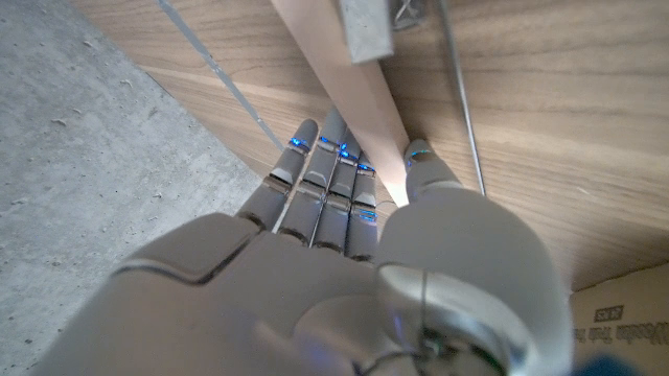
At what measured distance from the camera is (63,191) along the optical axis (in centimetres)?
40.8
